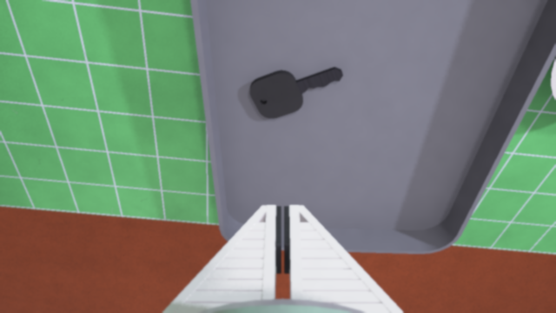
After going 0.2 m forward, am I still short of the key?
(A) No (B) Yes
(A)
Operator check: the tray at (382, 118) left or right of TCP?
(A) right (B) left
(A)
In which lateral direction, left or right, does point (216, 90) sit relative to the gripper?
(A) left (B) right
(A)
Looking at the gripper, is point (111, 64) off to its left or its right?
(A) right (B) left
(B)
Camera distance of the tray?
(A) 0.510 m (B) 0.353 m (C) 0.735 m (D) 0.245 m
(D)
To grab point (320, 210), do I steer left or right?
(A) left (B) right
(B)
